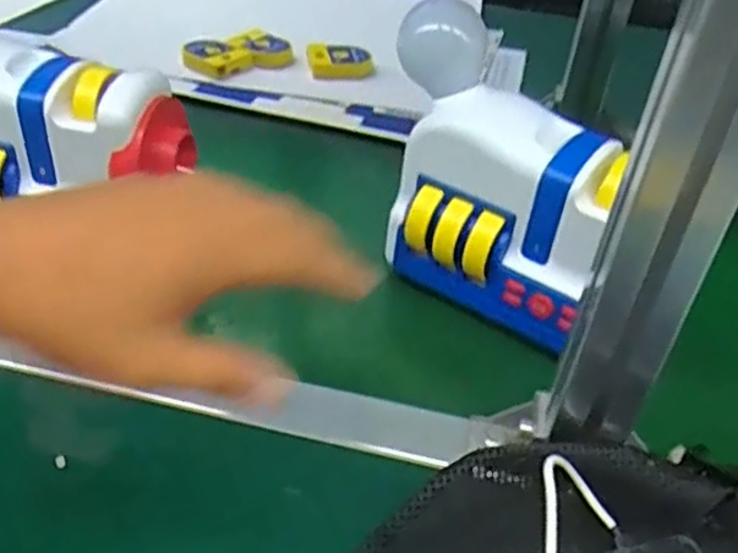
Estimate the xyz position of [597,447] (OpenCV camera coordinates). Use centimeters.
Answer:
(12.3, 9.1, 40.8)

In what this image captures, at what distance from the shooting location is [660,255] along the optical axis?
334mm

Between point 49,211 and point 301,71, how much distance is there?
0.596 m

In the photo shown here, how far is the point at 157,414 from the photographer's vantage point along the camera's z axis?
1.480 feet

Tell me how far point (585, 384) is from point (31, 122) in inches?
15.54

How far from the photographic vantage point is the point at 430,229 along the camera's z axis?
53.0cm

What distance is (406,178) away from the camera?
0.535m

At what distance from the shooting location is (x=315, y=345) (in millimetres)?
694

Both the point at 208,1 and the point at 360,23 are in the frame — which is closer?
the point at 208,1

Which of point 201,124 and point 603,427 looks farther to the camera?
point 201,124

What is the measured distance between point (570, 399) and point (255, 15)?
85.4 cm

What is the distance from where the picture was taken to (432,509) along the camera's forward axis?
387 millimetres

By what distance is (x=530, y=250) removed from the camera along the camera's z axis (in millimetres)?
508

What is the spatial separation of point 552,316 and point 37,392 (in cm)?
33.2

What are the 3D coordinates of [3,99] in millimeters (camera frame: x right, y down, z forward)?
(-245, -119, 500)

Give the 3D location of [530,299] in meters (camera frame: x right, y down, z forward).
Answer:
(0.109, 0.015, 0.513)

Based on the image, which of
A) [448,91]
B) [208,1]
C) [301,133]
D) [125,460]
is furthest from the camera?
[208,1]

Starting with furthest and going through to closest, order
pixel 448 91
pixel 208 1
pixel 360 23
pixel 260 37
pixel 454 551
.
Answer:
1. pixel 360 23
2. pixel 208 1
3. pixel 260 37
4. pixel 448 91
5. pixel 454 551

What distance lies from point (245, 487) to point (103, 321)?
0.652ft

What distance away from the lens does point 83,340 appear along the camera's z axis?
0.912 ft

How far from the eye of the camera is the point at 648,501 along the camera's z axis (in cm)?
40.5

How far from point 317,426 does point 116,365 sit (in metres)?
0.225

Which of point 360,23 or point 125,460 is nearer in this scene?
point 125,460
